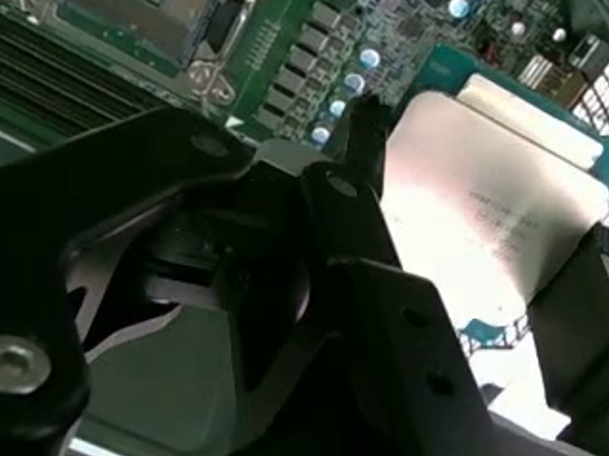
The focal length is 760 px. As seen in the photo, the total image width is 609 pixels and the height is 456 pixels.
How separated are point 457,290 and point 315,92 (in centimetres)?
18.7

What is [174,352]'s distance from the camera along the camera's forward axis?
29.2 cm

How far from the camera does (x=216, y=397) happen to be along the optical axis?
0.289 m

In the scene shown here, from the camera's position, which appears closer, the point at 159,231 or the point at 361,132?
the point at 159,231

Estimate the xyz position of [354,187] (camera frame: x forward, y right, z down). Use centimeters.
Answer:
(11.6, 0.8, -0.6)

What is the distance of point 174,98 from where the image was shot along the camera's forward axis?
33.3 cm

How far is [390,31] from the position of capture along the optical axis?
30.4 centimetres

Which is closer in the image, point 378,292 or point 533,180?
point 378,292

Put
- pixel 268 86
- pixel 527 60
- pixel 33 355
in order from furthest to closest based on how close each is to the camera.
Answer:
pixel 268 86, pixel 527 60, pixel 33 355

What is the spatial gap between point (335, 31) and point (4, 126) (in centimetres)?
15.3

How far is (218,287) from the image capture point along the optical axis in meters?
0.109

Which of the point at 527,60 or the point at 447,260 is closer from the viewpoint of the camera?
the point at 447,260

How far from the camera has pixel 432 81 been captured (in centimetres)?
14.1

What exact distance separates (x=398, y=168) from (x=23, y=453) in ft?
0.295

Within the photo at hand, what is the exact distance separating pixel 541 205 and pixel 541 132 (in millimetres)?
14

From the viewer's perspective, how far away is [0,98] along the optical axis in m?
0.344

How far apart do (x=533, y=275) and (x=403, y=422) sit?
0.083m

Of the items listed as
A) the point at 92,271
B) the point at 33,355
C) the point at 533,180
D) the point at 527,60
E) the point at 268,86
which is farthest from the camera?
the point at 268,86

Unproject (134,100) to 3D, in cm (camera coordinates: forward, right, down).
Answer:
(33.5, -7.1, -5.4)

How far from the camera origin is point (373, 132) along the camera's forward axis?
0.140 metres

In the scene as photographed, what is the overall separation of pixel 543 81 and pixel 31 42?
208mm

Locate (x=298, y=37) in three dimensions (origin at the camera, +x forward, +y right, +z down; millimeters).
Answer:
(310, -1, -77)

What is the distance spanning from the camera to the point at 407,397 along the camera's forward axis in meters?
0.074
